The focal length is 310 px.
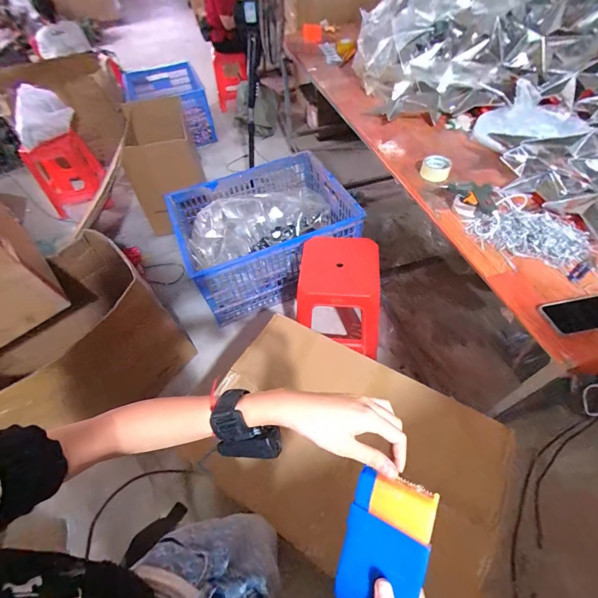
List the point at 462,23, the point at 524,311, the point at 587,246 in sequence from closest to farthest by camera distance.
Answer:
the point at 524,311 → the point at 587,246 → the point at 462,23

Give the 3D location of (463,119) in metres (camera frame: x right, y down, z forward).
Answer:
(0.646, -0.701, 1.200)

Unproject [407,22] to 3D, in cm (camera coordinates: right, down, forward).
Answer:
(44.2, -112.7, 124.8)

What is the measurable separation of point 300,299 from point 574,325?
0.80 metres

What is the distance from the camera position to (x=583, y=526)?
1251 mm

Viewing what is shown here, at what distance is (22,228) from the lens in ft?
3.90

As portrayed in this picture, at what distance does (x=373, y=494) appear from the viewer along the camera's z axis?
29.9 centimetres

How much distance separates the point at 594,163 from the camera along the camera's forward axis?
77.7 centimetres

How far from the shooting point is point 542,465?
1198mm

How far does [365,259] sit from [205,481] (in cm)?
95.8

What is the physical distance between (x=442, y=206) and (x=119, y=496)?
137.0cm

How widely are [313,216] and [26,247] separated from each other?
52.90 inches

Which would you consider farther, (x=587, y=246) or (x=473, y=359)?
(x=473, y=359)

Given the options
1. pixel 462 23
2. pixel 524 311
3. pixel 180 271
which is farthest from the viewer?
pixel 180 271

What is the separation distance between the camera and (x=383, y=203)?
6.603 feet

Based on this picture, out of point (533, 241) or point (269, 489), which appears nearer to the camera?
point (533, 241)

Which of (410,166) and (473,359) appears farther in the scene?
(473,359)

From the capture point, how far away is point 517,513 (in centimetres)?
119.0

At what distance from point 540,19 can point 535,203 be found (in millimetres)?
1036

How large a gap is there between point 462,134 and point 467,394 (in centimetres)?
104.8

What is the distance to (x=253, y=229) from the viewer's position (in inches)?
65.54

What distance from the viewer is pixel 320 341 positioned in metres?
1.04

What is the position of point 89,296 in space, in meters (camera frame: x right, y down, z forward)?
(-0.966, -0.012, 1.411)
